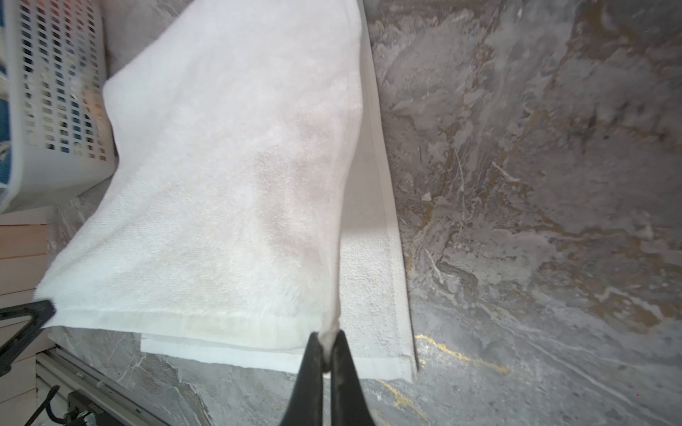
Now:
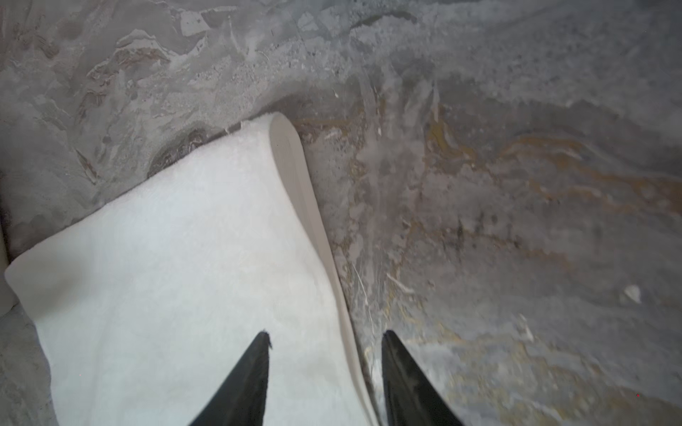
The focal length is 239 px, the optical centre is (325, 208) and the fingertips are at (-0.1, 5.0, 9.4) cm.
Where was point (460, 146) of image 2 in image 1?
[618, 28]
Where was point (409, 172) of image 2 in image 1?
[545, 57]
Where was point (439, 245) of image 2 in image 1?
[563, 135]
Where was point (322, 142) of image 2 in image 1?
[448, 25]
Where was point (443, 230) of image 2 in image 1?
[572, 119]
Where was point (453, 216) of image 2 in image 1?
[588, 105]
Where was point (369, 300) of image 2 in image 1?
[466, 186]
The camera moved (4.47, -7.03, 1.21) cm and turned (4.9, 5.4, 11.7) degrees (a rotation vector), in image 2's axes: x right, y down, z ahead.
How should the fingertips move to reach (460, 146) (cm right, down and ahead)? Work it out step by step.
In image 1: (618, 28)
Lens distortion: small
With the camera's turn undone = (618, 28) rotated by (-4.9, -5.4, -11.7) degrees = (520, 28)
Shift in y = 28 - 146 = -118 px
Pixels from centre = 28 - 208 = -180 px
Depth = (focal length * move down - pixels from centre * move ahead) / shift = (239 * (-7.03) - (-180) * 1.21) / (-118) = (-1680.17 - (-217.8)) / (-118) = -1462.37 / (-118) = 12.4 cm
Right of the camera: about 7.1 cm
Down from the camera: about -3.0 cm
Offset = (right, down, depth) - fingertips = (7.1, -3.0, 12.4) - (-0.1, 5.0, 9.4) = (7.2, -8.0, 3.0) cm
Is that point where the fingertips would close? no
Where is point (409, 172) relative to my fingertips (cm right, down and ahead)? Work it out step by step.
In image 1: (545, 57)
Lens distortion: small
With the camera's turn undone = (545, 57) rotated by (-4.9, -5.4, -11.7) degrees = (469, 59)
Shift in y = 59 - 172 = -113 px
Pixels from centre = 59 - 208 = -149 px
Depth = (focal length * move down - pixels from centre * move ahead) / shift = (239 * (-7.03) - (-149) * 1.21) / (-113) = (-1680.17 - (-180.29)) / (-113) = -1499.88 / (-113) = 13.3 cm
Right of the camera = (x - centre x) * depth / focal length = (409 - 325) * 13.3 / 239 = 4.7 cm
Down from the camera = (y - centre y) * depth / focal length = (172 - 208) * 13.3 / 239 = -2.0 cm
Offset = (right, down, depth) - fingertips = (4.7, -2.0, 13.3) - (-0.1, 5.0, 9.4) = (4.8, -7.0, 3.9) cm
Is that point where the fingertips would close? no
